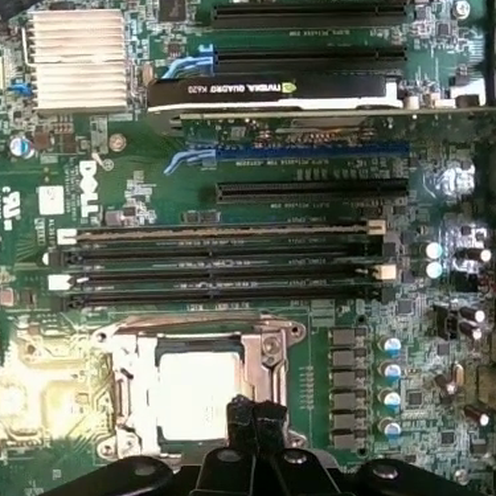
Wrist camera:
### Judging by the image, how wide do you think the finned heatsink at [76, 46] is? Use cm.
approximately 4.3 cm

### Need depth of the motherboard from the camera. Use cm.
approximately 24.2 cm

